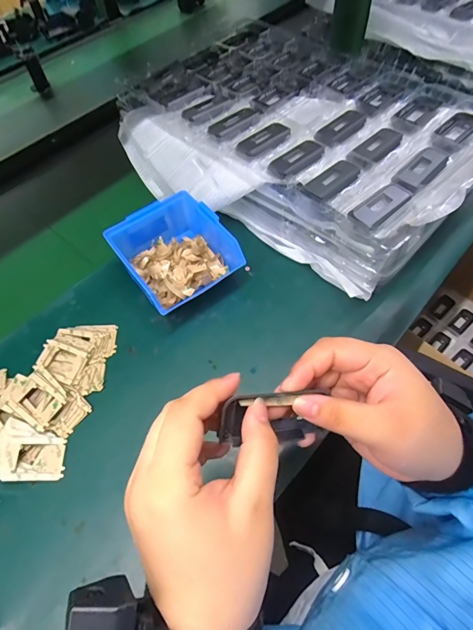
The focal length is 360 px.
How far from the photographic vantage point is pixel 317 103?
525 millimetres

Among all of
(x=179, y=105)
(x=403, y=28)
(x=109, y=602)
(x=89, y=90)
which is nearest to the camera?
(x=109, y=602)

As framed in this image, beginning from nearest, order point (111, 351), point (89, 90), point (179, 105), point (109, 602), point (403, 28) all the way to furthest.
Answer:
point (109, 602) → point (111, 351) → point (179, 105) → point (403, 28) → point (89, 90)

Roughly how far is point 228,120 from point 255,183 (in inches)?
4.95

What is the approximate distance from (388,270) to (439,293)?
63.7 centimetres

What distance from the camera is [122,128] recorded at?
55.4 cm

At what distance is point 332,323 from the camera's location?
426 mm

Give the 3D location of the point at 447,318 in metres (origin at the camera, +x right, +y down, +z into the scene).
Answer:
(0.526, 0.008, 0.893)

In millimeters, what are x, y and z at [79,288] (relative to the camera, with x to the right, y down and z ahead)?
(-204, -34, 466)

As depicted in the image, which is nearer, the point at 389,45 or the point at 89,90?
the point at 389,45

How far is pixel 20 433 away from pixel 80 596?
23.4 cm

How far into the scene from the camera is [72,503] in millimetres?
340

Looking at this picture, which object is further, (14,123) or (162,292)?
(14,123)

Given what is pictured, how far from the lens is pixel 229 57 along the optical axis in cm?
59.1

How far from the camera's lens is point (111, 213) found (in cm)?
56.7

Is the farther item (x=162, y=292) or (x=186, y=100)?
(x=186, y=100)

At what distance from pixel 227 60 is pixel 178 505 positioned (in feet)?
2.168

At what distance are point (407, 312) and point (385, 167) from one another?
0.585 feet

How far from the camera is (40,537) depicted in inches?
12.80

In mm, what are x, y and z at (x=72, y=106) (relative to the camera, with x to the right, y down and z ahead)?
(-381, -482, 830)

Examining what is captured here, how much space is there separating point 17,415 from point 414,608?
373mm

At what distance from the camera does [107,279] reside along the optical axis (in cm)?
46.7

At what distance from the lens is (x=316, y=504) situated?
18.10 inches
